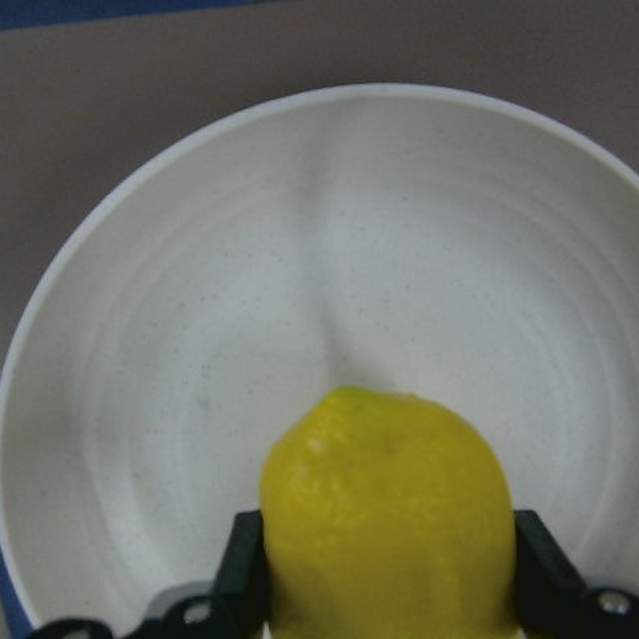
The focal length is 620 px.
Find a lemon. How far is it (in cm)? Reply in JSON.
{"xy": [388, 518], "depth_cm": 12.7}
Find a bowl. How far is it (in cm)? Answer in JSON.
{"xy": [433, 242], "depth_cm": 17.2}
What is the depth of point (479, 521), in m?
0.132
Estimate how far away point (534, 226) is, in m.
0.168
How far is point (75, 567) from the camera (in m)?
0.169
